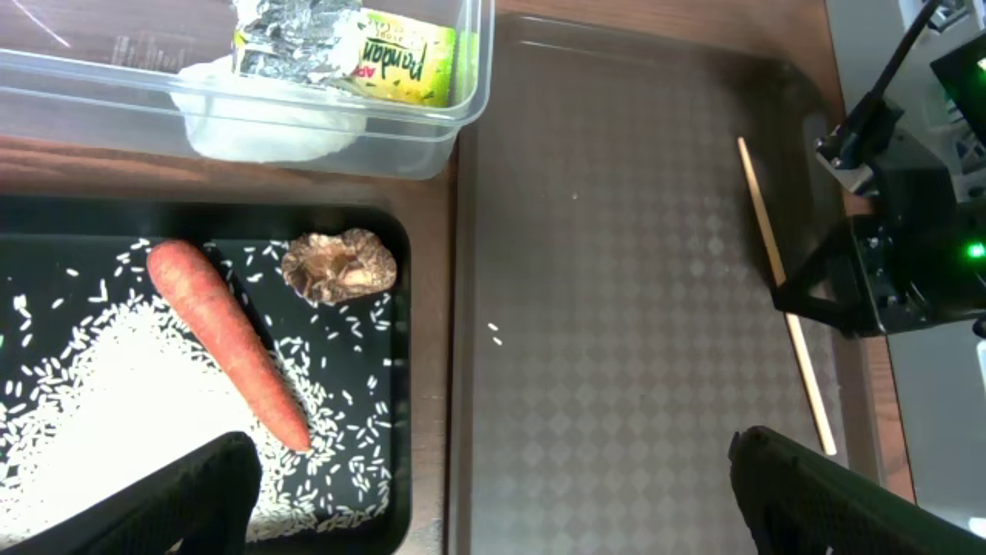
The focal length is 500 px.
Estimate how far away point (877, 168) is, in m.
0.273
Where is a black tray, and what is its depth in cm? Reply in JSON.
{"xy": [63, 233], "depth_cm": 27.7}
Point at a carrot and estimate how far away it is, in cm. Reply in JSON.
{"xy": [187, 279], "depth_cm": 26.2}
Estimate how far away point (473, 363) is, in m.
0.312
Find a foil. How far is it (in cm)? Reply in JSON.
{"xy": [299, 36], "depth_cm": 27.2}
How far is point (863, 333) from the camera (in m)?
0.264
